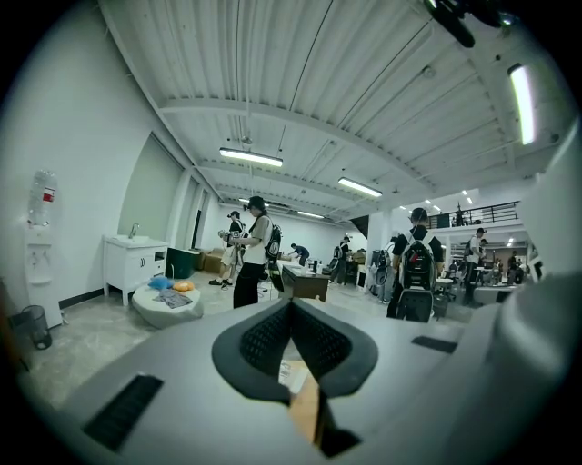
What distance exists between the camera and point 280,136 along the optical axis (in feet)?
6.783

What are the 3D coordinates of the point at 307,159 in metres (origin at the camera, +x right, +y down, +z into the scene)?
(0.360, -1.501, 2.631)

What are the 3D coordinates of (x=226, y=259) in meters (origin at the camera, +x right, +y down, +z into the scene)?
(-1.367, 0.590, 2.788)

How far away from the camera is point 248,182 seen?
13.286 feet

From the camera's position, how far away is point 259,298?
2.488 meters

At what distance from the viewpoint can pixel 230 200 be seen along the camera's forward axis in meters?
4.744

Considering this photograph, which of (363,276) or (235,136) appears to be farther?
(363,276)

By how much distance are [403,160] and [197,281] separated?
4.772 m

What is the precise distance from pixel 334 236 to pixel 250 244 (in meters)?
4.235

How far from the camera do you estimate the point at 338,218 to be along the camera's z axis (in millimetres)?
4972

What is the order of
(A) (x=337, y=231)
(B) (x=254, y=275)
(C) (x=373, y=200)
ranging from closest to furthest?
(B) (x=254, y=275) → (C) (x=373, y=200) → (A) (x=337, y=231)

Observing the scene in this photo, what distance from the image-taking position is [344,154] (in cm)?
228.1

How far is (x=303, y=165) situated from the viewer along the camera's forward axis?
290.3cm

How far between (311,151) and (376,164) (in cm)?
133.6

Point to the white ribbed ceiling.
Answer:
[301, 63]

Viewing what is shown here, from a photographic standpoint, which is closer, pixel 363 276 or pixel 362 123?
pixel 362 123

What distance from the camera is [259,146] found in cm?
238.0

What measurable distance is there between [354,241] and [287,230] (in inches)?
109.56

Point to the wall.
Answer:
(83, 163)
